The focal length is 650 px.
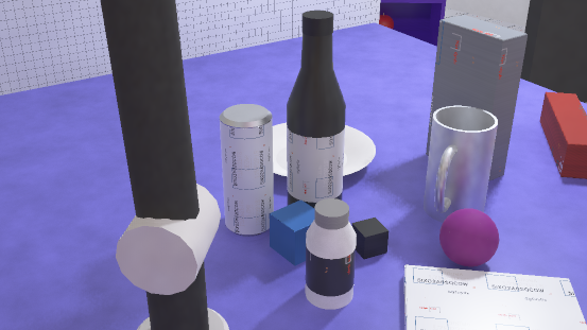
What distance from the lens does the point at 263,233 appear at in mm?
693

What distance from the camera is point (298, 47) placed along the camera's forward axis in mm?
1239

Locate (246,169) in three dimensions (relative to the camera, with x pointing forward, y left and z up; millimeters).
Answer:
(645, 47, -4)

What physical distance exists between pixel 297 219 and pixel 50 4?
0.616 metres

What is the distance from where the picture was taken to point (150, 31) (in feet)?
1.233

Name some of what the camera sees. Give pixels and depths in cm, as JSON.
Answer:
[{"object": "box", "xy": [571, 136], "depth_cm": 79.4}, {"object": "block", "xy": [370, 238], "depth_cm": 64.5}, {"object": "ball", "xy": [469, 237], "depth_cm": 61.2}]

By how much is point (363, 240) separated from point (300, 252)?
0.063m

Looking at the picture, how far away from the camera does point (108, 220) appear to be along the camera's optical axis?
0.716m

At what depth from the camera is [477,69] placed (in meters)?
0.737

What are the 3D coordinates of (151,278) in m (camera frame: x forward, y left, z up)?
(0.450, 0.099, -0.078)

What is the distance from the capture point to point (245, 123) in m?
0.624

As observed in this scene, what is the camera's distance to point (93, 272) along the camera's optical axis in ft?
2.087

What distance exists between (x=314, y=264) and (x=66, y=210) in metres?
0.321

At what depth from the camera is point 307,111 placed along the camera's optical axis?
0.627m

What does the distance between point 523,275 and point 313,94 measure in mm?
262
